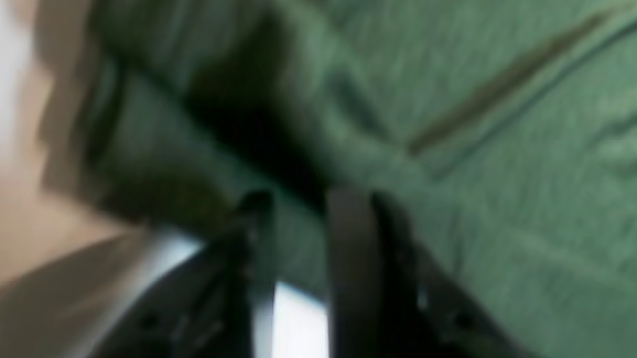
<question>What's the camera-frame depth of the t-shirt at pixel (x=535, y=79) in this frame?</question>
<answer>Estimated at 9.1 in.</answer>
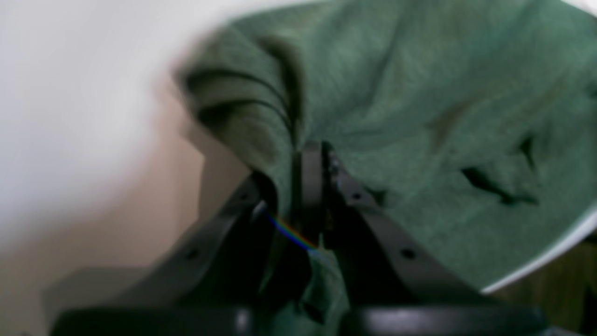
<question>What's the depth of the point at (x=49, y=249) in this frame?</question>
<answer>Estimated at 4.4 in.</answer>
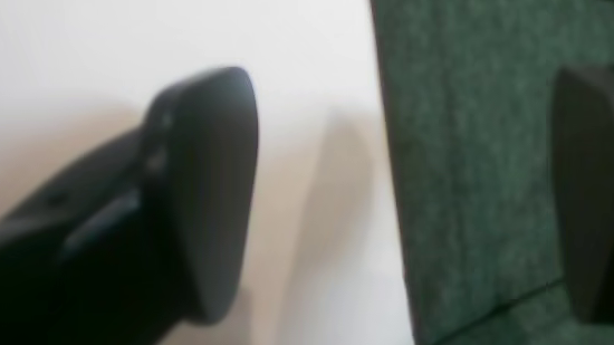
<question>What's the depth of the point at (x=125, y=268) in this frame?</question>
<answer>Estimated at 3.2 in.</answer>
